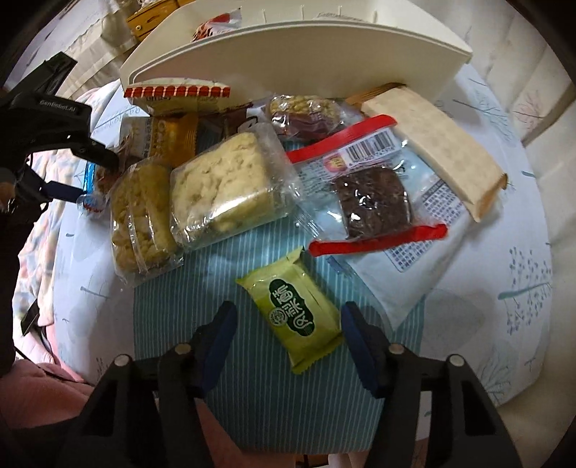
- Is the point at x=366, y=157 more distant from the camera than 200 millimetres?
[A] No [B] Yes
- A
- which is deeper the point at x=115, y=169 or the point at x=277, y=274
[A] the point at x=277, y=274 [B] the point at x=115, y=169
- B
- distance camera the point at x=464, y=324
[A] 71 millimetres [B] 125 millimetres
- B
